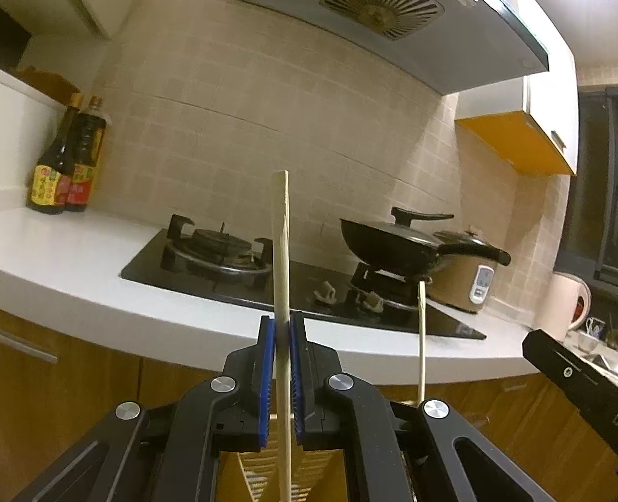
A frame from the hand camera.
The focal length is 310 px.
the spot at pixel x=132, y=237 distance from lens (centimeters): 54.4
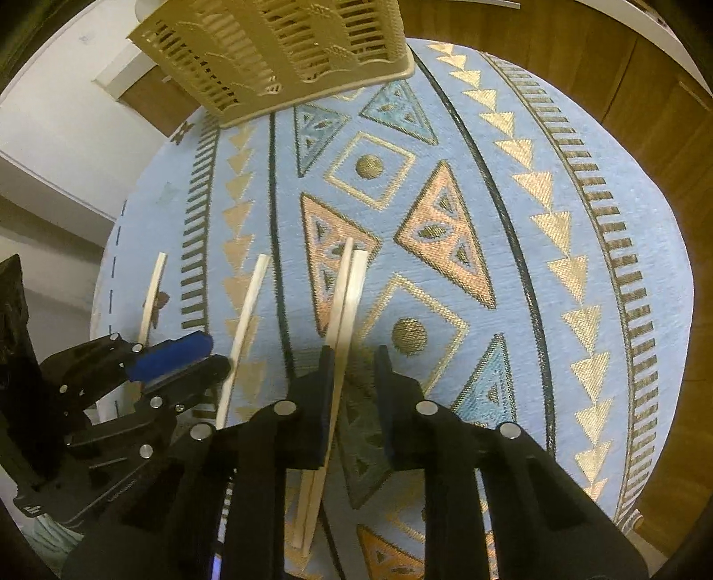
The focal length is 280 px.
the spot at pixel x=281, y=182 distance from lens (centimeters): 17.3
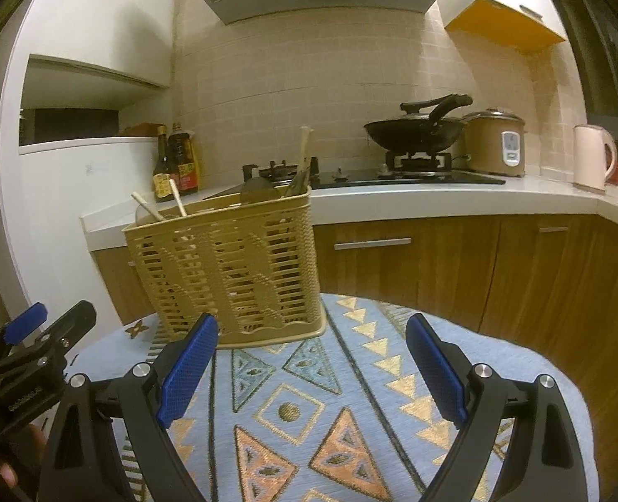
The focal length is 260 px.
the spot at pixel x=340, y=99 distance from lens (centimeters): 88.0
